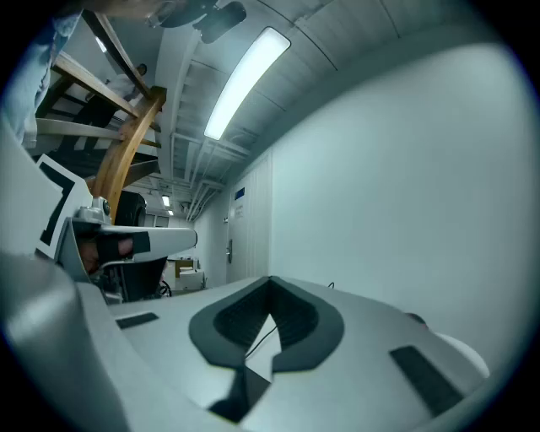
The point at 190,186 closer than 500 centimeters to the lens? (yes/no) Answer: Yes
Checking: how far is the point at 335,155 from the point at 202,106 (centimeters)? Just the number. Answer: 141.8
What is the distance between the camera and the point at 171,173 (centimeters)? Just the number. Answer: 174.8
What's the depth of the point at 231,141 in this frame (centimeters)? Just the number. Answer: 150.0
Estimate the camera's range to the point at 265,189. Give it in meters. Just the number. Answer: 1.154
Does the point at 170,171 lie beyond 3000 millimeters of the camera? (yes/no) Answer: No
